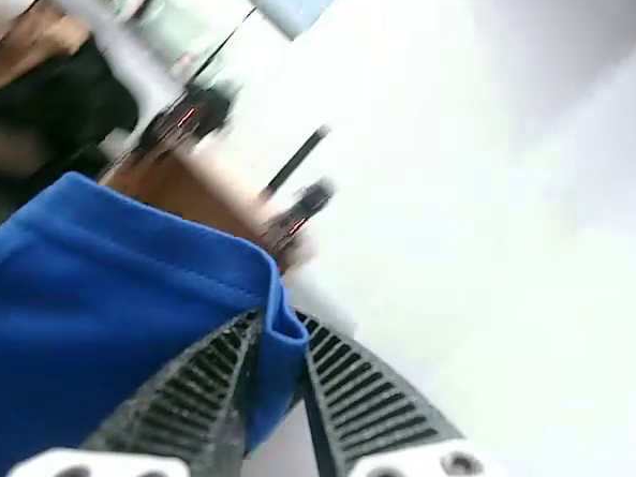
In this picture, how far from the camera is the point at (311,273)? 76.9 in
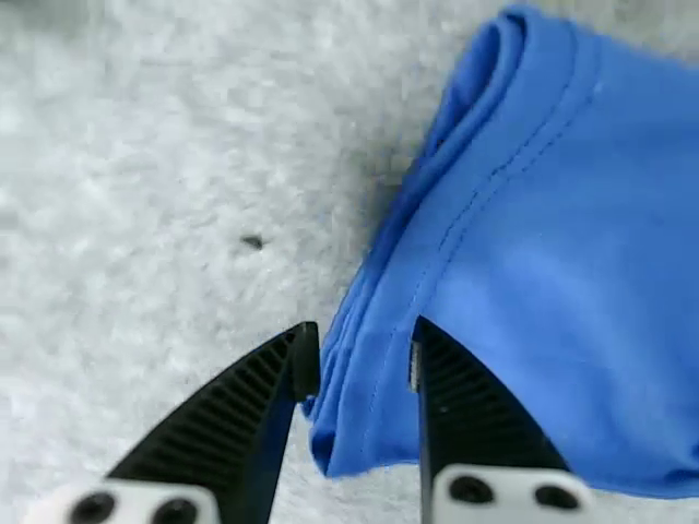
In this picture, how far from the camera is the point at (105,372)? 6.7 in
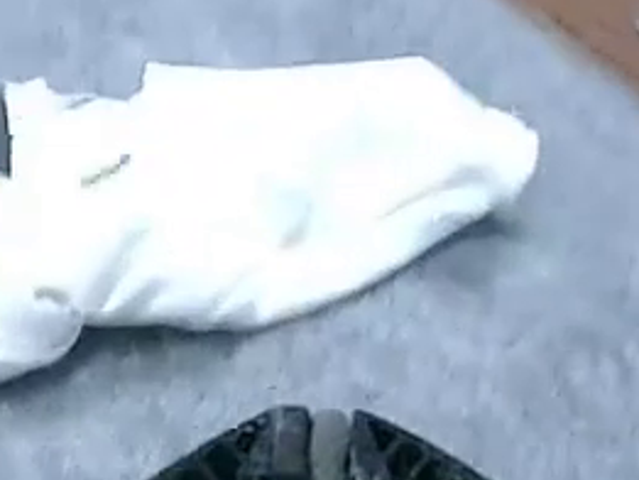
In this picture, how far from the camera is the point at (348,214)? 12.0 in
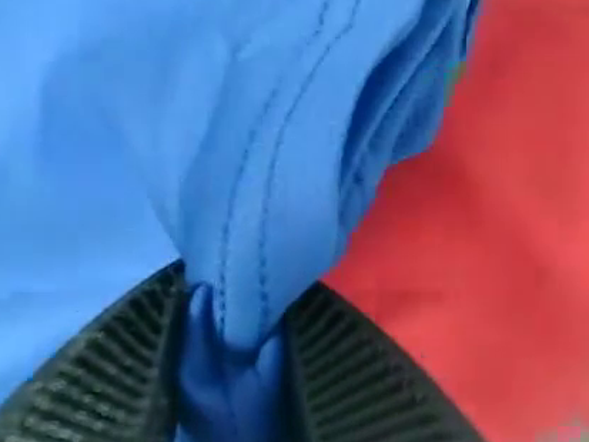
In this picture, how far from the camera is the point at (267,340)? 4.5 in
